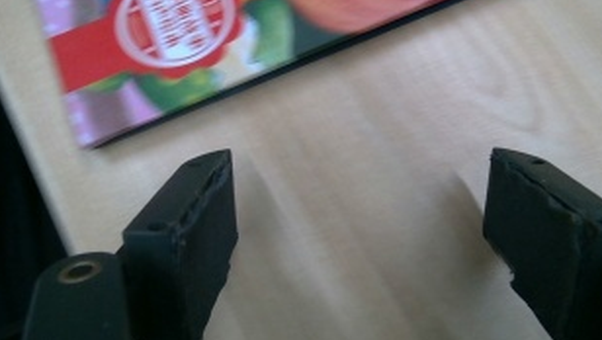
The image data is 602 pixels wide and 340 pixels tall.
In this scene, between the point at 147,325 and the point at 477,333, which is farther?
the point at 477,333

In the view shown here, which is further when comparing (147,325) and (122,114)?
(122,114)

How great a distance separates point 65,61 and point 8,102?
0.019 m

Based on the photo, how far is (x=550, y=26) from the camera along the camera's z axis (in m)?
0.119

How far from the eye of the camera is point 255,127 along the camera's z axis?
4.56 inches

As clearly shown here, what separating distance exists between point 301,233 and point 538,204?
0.057 m

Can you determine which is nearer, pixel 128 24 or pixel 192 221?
pixel 192 221

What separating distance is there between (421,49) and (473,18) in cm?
1.9

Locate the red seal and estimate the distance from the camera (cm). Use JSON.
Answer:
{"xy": [171, 18], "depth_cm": 12.5}

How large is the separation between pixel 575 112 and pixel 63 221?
0.140m

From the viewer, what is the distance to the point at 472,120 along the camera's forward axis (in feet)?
0.371

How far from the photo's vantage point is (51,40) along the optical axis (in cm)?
12.4

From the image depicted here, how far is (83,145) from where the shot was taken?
115mm

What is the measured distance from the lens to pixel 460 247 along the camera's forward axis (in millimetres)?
106

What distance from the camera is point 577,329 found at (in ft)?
0.205

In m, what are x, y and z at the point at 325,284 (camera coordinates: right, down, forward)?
(0.006, 0.028, 0.105)

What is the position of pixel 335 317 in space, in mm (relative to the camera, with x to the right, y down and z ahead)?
(8, 35, 103)

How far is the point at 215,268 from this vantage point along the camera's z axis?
79 mm
